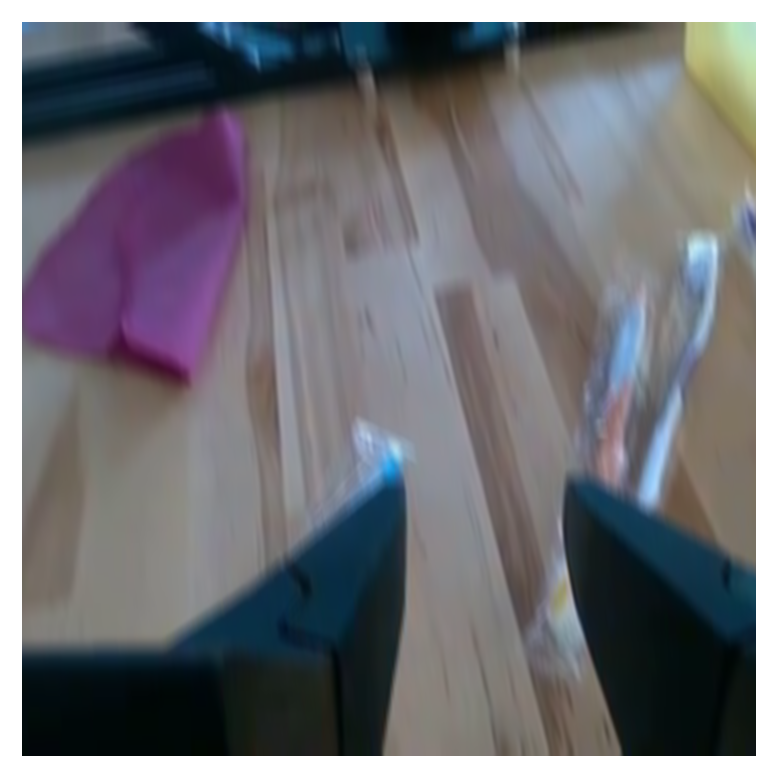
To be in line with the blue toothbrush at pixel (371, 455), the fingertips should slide 3.9 centimetres left.
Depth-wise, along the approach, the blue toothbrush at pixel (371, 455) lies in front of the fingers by 17.9 centimetres.
